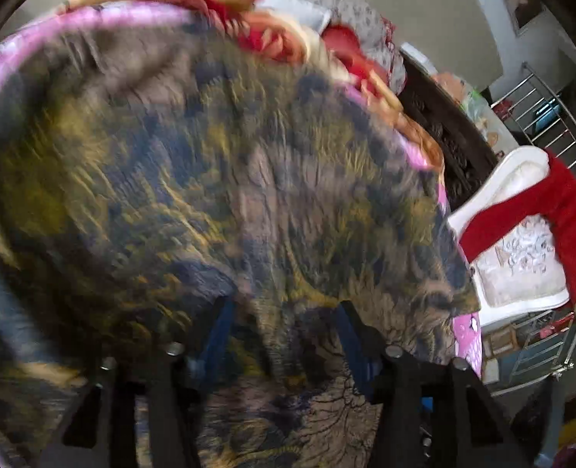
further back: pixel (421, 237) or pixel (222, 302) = Pixel (421, 237)
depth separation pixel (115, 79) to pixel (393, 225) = 0.107 m
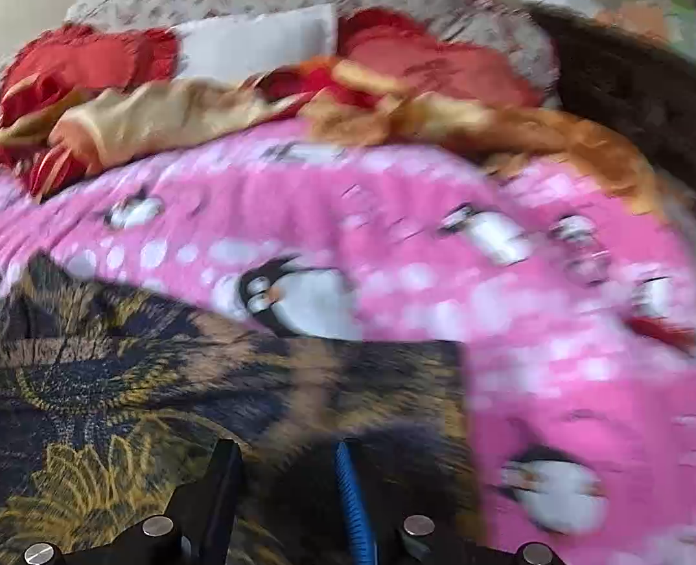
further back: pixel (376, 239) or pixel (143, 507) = Pixel (376, 239)
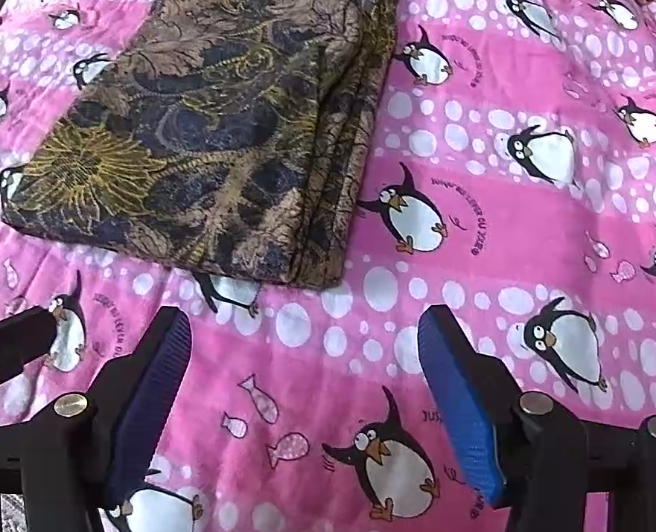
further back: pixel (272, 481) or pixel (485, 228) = Pixel (485, 228)
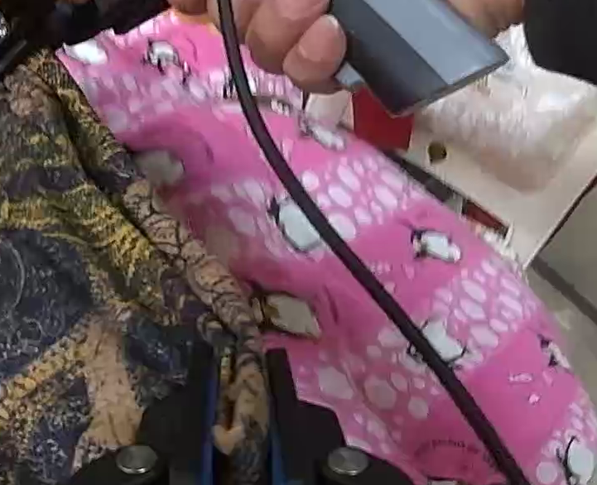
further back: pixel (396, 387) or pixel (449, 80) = Pixel (396, 387)
